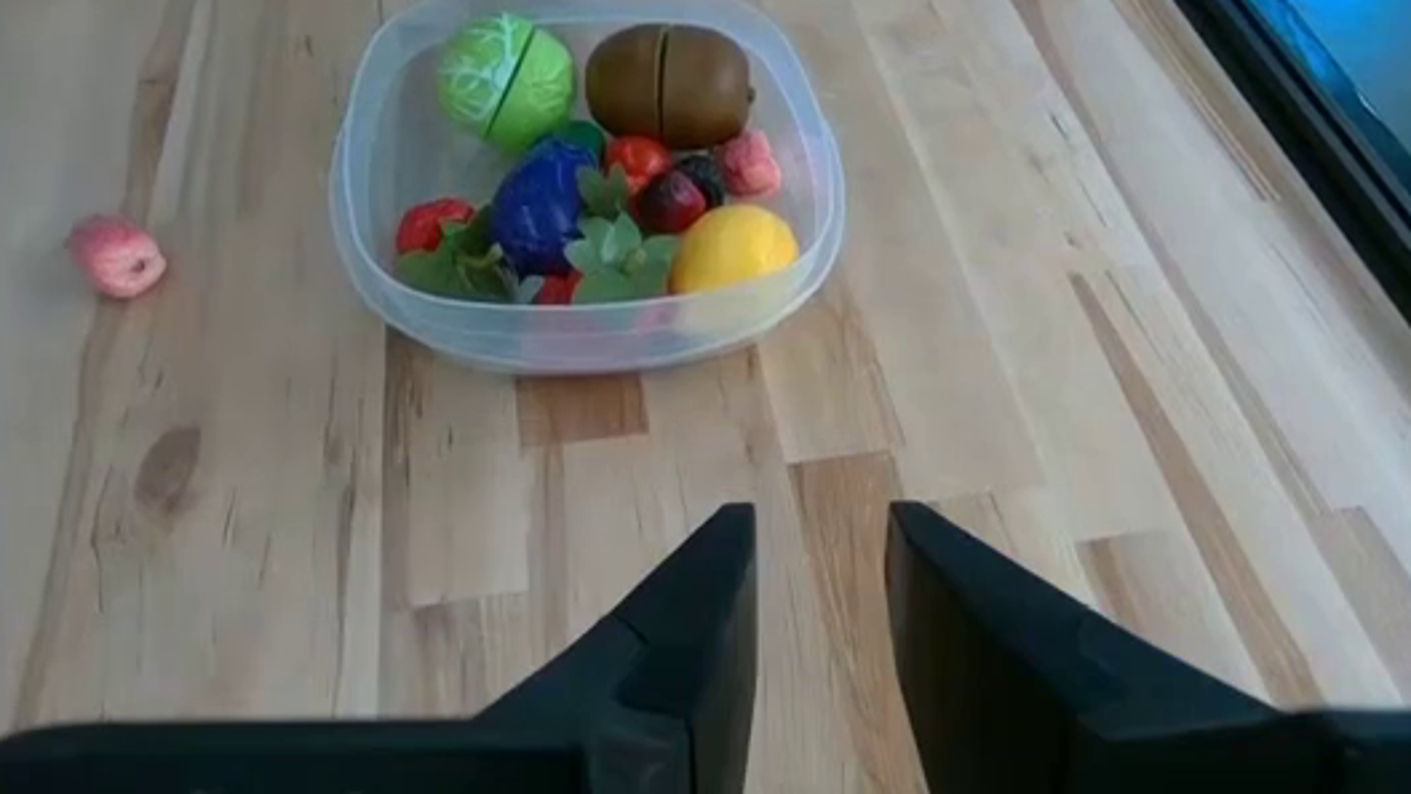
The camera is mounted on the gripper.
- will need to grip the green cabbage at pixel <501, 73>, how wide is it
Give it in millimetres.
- Maybe 51mm.
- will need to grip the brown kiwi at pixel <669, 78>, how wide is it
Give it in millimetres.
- Maybe 64mm.
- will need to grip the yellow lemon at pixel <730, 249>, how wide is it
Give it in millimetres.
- Maybe 40mm.
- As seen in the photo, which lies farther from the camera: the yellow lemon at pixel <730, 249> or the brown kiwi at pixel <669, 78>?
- I'd go with the brown kiwi.
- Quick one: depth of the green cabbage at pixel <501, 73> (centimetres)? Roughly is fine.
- It's roughly 32cm from the lens.
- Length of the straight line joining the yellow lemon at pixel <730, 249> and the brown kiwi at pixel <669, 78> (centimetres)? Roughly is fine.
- My estimate is 9cm.
